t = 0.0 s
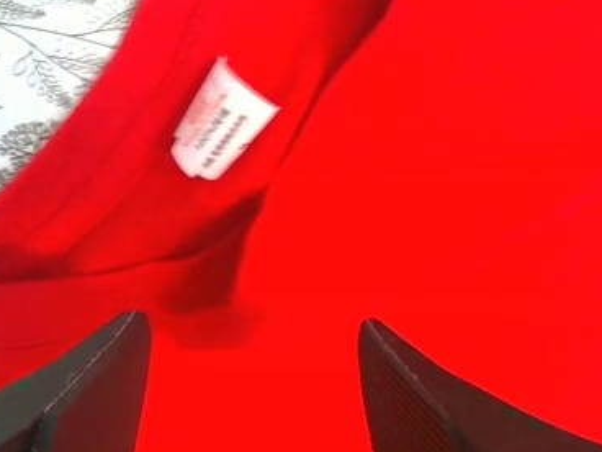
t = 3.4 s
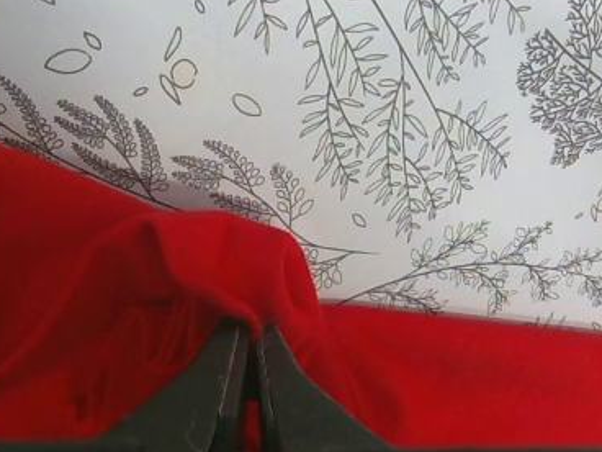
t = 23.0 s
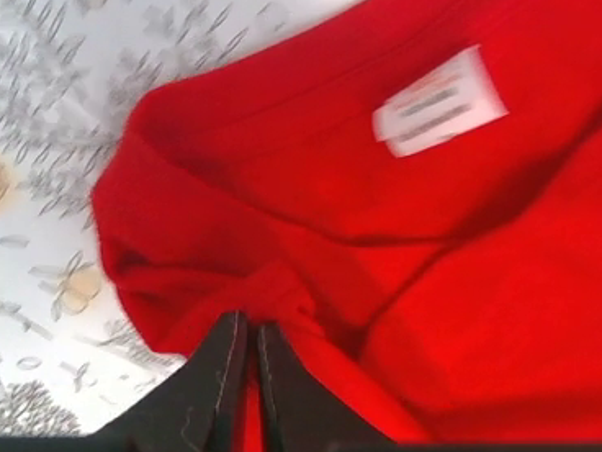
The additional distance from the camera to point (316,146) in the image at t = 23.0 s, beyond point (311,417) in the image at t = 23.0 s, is 9.8 cm.
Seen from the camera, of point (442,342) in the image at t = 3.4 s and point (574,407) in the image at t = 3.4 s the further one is point (574,407) in the image at t = 3.4 s.
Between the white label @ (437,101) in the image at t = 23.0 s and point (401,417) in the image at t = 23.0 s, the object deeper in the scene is point (401,417) in the image at t = 23.0 s.
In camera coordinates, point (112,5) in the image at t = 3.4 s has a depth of 12.3 cm.
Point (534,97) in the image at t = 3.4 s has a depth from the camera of 17.9 cm.
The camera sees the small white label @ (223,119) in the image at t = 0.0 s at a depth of 16.0 cm.
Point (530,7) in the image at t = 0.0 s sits 19.3 cm from the camera.
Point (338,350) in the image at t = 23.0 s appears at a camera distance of 20.5 cm.
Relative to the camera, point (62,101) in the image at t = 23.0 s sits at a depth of 17.1 cm.
